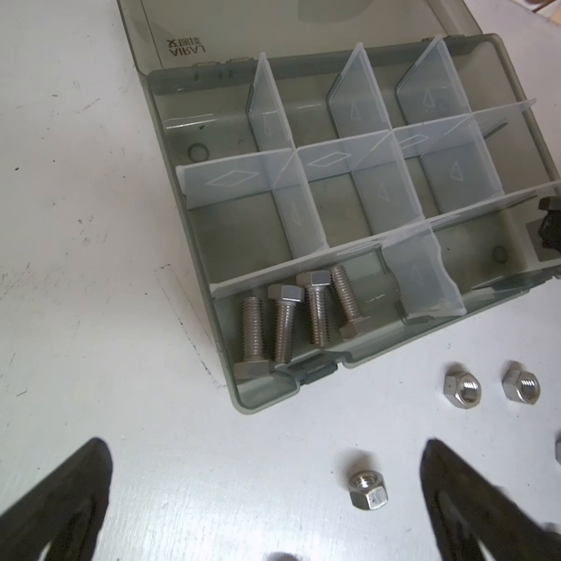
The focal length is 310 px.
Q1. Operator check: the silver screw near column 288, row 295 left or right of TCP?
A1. right

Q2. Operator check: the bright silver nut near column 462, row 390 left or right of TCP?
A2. right

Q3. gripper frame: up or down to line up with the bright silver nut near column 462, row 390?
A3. down

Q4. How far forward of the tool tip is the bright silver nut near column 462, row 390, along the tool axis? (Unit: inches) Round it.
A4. approx. 5 inches

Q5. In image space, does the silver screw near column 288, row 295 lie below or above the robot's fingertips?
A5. above

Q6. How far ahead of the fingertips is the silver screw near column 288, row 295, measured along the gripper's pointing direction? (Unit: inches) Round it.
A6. approx. 5 inches

